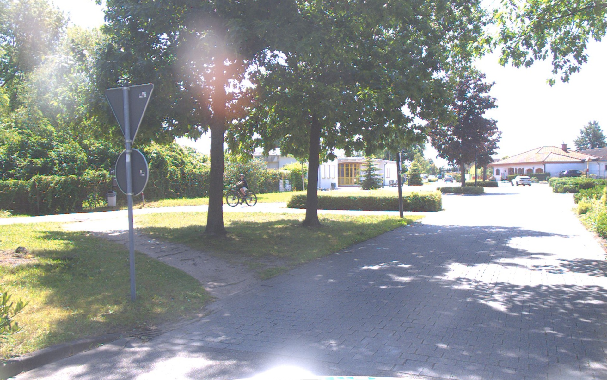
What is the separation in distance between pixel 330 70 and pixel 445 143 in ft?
103

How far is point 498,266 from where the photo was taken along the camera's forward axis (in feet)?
29.3

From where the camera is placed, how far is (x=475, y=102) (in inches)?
1686

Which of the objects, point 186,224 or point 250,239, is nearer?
point 250,239

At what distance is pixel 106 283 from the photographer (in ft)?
25.5

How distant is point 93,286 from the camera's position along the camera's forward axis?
7.60m

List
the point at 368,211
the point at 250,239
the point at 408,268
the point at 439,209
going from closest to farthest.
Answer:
the point at 408,268
the point at 250,239
the point at 368,211
the point at 439,209

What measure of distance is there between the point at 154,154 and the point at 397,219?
1578 cm

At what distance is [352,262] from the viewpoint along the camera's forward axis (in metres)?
9.68

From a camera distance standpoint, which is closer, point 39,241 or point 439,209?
point 39,241

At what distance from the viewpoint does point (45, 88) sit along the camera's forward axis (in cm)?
2943

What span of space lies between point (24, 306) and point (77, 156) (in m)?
23.9

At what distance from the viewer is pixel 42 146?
2678cm

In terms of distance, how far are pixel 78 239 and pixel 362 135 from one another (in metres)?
8.59

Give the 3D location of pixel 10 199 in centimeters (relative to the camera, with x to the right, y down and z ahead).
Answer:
(-1402, 57, 2398)

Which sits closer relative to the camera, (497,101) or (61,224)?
(61,224)

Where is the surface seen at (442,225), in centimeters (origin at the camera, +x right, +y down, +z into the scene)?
(432, 120, 1650)

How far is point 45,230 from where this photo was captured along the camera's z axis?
47.9 feet

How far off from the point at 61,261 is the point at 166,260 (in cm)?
191

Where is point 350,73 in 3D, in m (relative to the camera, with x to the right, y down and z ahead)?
(1.05, -2.70, 12.83)

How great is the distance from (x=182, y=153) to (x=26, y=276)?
24146 millimetres

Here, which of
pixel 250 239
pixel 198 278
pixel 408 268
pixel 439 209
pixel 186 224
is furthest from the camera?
pixel 439 209

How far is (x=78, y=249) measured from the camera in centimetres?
1104
